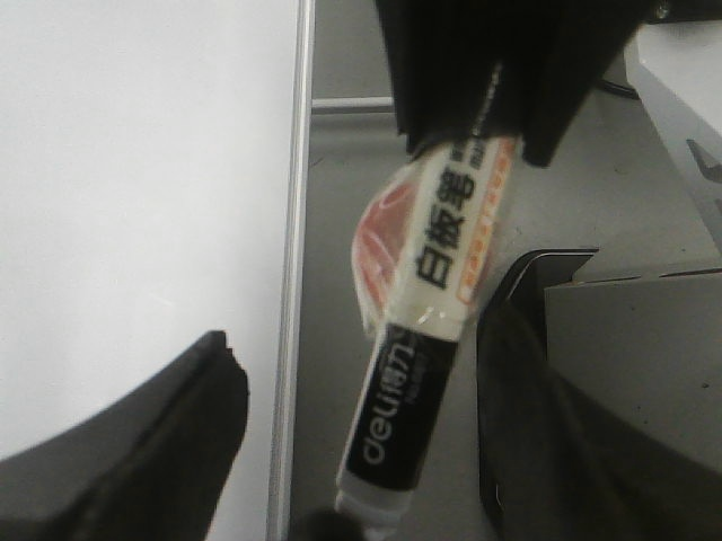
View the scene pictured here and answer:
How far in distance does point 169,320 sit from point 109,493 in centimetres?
27.2

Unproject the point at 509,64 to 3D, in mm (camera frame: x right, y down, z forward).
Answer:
(25, -30, 93)

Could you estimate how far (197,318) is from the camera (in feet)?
1.116

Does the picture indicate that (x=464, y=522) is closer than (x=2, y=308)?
No

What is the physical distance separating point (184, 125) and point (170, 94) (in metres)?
0.020

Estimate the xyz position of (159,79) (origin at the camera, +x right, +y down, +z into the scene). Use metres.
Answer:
(-0.123, -0.101, 0.339)

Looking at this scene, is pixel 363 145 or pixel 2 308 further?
pixel 363 145

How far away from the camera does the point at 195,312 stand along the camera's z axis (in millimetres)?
339

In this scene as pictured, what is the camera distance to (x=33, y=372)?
26.1 cm

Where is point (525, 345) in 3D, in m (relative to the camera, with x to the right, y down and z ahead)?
(0.030, 0.019, 0.103)

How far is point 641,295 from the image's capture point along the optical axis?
0.620 m

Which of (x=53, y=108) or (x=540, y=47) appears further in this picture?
(x=53, y=108)

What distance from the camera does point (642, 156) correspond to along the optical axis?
111.8cm

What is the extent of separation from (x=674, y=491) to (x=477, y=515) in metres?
1.075

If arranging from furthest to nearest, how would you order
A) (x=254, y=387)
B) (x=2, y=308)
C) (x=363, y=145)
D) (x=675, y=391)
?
(x=363, y=145) > (x=675, y=391) > (x=254, y=387) > (x=2, y=308)

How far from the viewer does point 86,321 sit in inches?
11.19

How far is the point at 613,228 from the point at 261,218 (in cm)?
89.7

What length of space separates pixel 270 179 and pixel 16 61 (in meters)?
0.173

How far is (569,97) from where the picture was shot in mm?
91

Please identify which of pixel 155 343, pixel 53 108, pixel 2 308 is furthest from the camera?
pixel 155 343

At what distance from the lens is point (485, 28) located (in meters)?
0.089

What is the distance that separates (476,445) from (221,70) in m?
0.892

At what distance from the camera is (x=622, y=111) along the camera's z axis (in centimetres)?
115.0
